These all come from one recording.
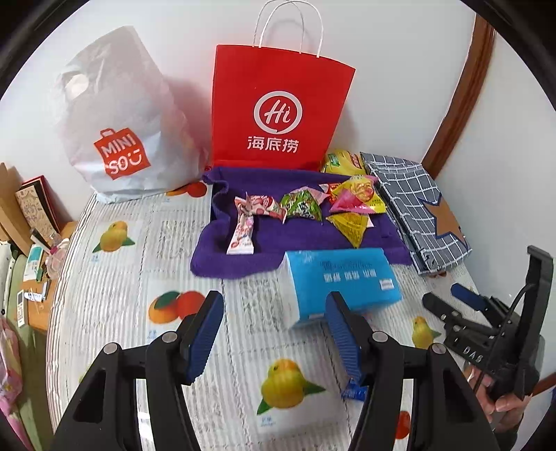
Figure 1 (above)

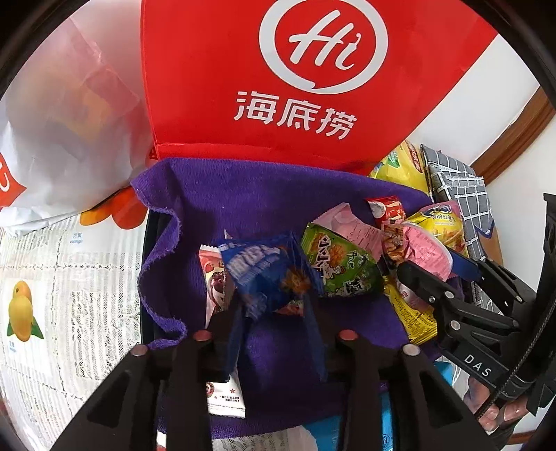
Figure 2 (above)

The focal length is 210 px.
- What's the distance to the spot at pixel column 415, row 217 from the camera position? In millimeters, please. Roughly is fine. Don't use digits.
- One hundred eighty-five millimetres.
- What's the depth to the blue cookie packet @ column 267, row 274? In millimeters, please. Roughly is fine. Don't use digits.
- One hundred sixteen millimetres.
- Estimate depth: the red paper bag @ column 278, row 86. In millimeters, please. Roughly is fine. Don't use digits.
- One hundred seventeen millimetres.
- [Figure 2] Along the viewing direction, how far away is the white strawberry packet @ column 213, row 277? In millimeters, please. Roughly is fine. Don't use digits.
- One hundred forty-one millimetres.
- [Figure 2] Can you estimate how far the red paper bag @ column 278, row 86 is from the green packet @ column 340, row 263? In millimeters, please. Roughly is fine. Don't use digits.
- One hundred thirty-four millimetres.
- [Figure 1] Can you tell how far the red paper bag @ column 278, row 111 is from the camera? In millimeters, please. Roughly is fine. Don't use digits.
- Three hundred nineteen millimetres.
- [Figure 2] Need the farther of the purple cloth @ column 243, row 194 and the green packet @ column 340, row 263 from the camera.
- The purple cloth.
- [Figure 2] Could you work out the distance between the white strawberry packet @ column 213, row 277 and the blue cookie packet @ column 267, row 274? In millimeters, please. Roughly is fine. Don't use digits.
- Forty-six millimetres.
